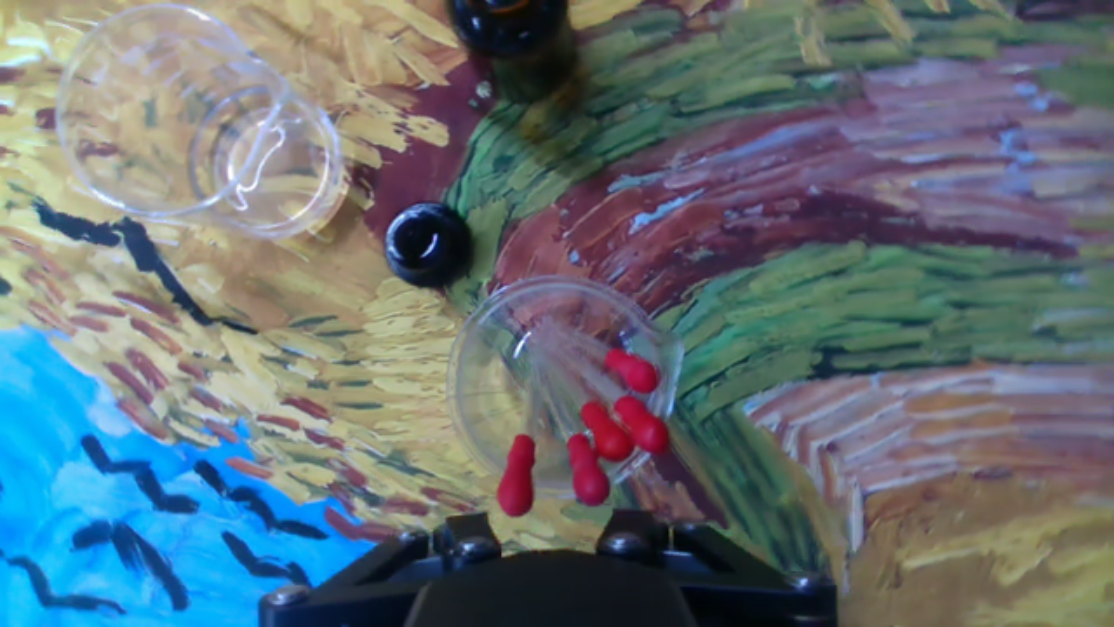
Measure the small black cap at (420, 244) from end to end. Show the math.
Physical span ≈ 4.3 cm
Endpoints: (385, 244), (470, 244)
Span in the image = 470 − 385 = 85 px
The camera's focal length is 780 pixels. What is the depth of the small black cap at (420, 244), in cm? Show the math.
Distance from the camera = focal length × physical span ÷ span in the image = 780 × 4.3 ÷ 85 = 39.5 cm
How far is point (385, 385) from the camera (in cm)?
41.1
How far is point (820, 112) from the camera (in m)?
0.405
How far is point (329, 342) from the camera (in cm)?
41.3
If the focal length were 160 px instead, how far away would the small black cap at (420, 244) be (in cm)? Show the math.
Distance from the camera = focal length × physical span ÷ span in the image = 160 × 4.3 ÷ 85 = 8.1 cm
